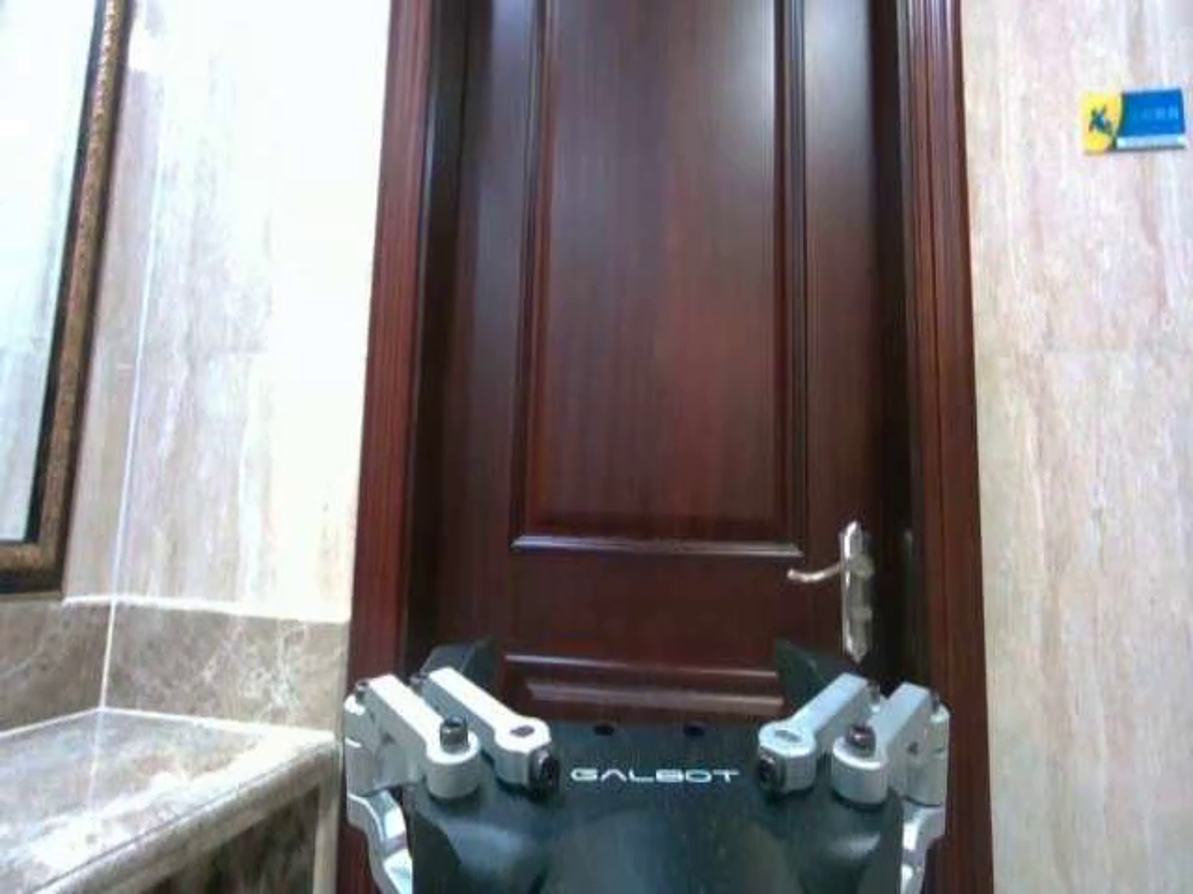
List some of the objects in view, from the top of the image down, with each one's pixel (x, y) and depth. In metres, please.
1. framed mirror: [60, 60], 0.869 m
2. blue and yellow sign: [1152, 118], 0.843 m
3. dark red wooden door: [651, 358], 0.982 m

